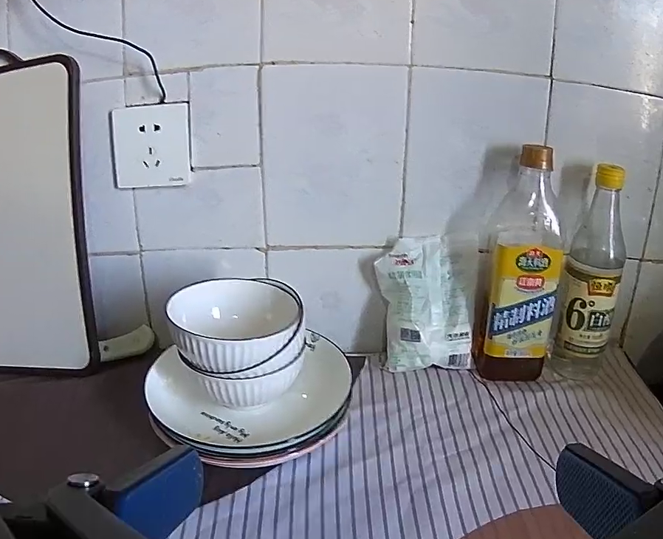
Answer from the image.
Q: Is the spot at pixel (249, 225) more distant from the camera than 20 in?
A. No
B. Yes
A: B. Yes
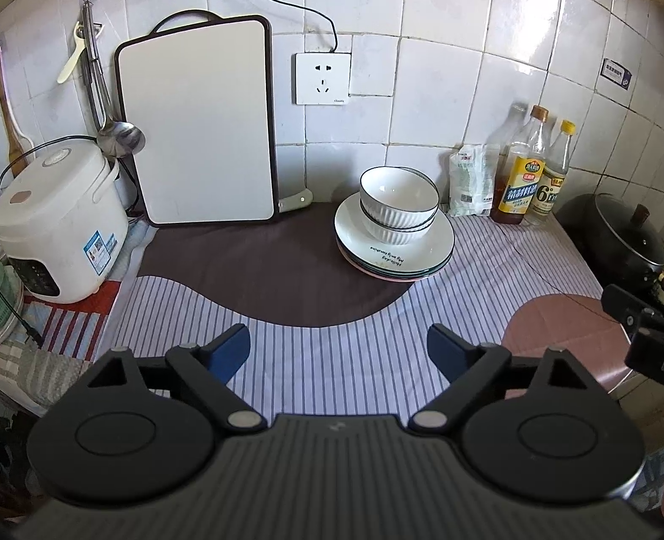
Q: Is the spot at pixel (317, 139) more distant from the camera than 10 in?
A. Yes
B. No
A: A. Yes
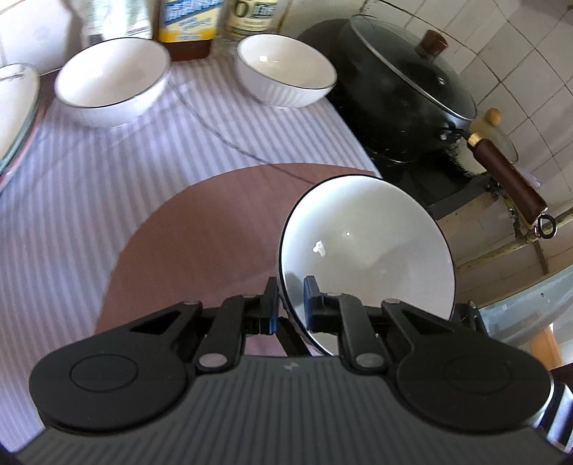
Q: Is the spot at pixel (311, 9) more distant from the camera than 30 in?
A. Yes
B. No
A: B. No
